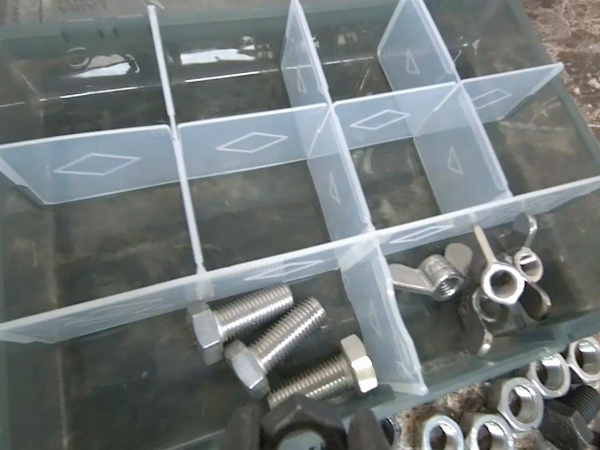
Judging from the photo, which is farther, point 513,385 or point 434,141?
point 434,141

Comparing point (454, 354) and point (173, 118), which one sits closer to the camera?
point (173, 118)

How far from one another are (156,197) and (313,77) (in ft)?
0.34

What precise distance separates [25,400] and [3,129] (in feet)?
0.35

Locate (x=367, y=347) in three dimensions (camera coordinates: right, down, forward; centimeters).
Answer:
(3.4, 5.7, 20.4)

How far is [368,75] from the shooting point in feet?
0.87

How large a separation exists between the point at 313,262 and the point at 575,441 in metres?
0.15

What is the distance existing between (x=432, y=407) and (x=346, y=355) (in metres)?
0.06

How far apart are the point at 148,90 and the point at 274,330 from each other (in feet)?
0.49

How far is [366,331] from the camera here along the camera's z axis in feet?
0.66

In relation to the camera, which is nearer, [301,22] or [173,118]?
[173,118]

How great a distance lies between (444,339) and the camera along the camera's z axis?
223 millimetres

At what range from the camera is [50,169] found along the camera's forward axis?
0.18m

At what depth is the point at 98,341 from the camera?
7.63 inches

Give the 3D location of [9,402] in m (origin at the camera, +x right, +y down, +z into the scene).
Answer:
(-0.102, 0.058, 0.145)

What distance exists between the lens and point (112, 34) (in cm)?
20.1

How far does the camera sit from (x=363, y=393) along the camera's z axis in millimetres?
186

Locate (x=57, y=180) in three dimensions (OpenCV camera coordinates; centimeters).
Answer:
(-11.3, -2.0, 18.8)

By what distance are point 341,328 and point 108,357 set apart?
114mm

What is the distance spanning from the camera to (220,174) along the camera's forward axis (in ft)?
0.75

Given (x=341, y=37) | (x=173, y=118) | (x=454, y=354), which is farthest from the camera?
(x=341, y=37)

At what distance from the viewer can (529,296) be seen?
22.1 cm

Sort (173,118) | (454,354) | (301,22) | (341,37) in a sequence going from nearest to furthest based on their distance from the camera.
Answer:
(173,118) < (301,22) < (454,354) < (341,37)
